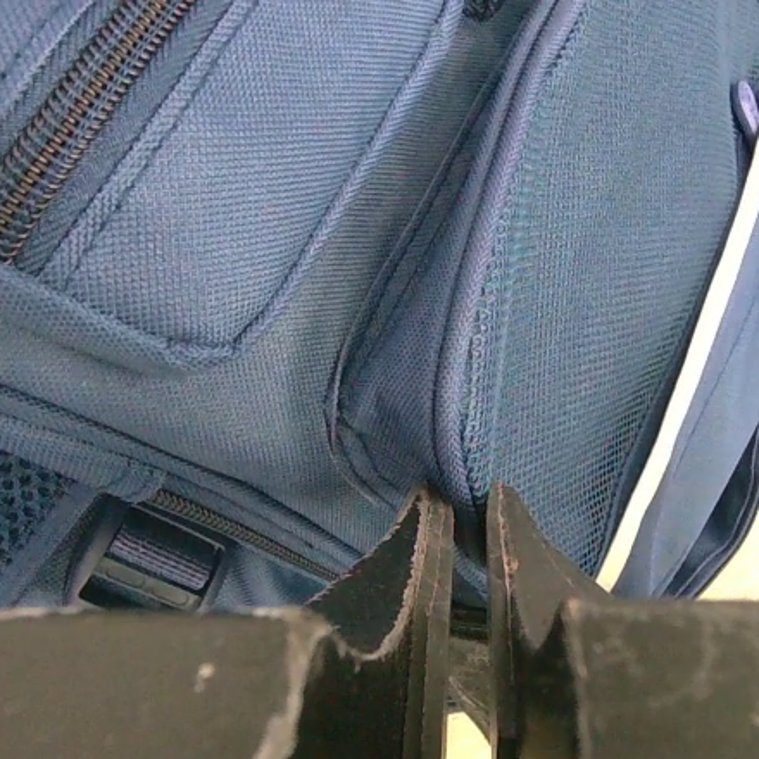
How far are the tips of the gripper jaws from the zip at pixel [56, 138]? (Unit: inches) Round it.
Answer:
approx. 4 inches
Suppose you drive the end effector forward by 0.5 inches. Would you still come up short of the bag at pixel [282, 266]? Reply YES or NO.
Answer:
YES
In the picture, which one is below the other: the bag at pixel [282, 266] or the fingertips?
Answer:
the fingertips
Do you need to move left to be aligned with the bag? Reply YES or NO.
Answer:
YES
